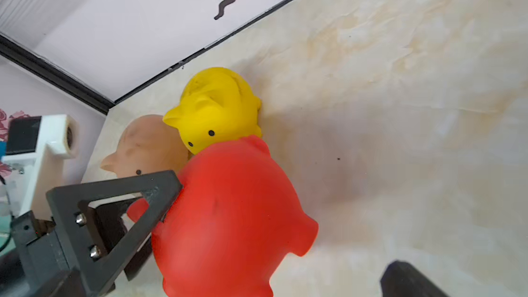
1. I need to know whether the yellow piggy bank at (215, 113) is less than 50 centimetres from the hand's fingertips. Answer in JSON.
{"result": true}
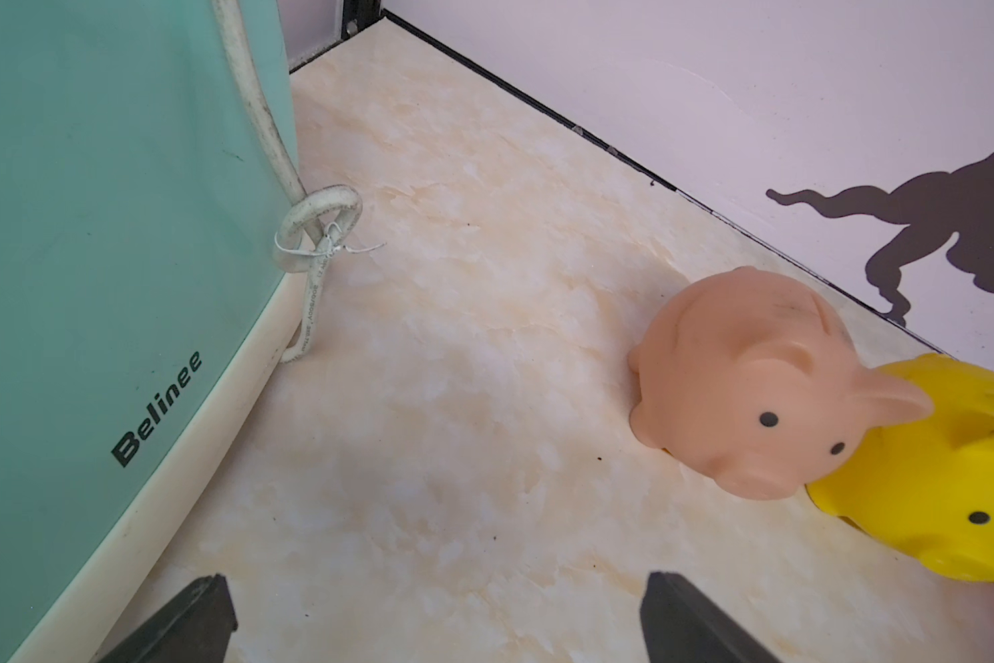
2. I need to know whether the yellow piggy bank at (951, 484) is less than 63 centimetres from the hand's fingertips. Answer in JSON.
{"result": true}
